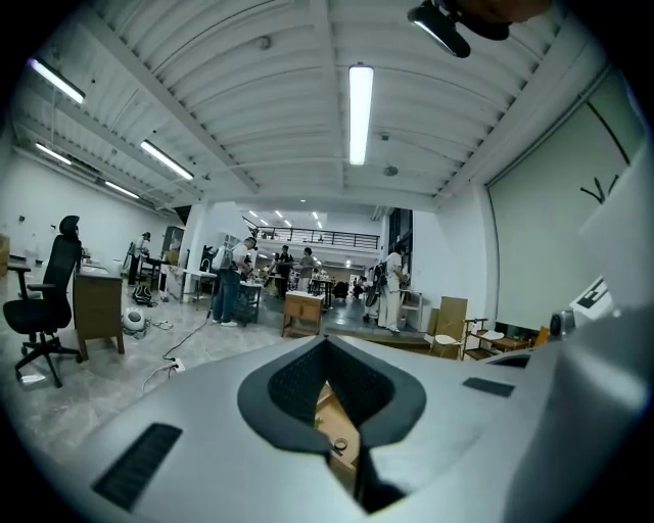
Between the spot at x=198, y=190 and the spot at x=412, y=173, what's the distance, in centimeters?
483.0 centimeters

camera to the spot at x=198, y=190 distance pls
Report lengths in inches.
124.0 inches

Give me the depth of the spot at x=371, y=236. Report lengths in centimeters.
491.6 centimeters

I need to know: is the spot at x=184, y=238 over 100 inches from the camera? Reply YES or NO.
YES

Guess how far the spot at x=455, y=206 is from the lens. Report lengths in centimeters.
205.1 centimeters

